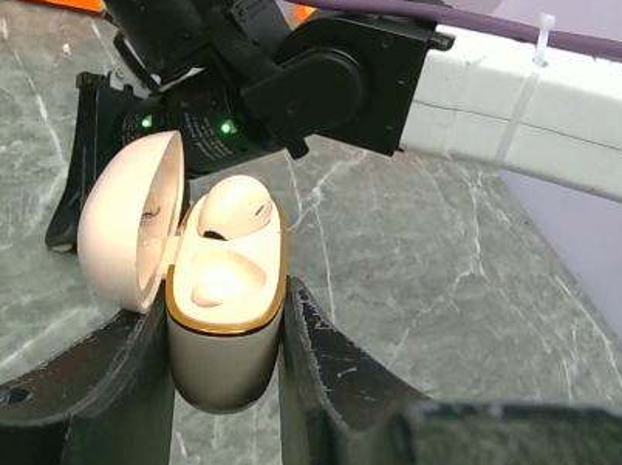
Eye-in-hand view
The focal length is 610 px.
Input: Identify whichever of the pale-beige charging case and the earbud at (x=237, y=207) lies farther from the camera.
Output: The earbud.
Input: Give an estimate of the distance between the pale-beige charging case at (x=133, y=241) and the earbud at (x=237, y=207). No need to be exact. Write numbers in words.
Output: Three centimetres.
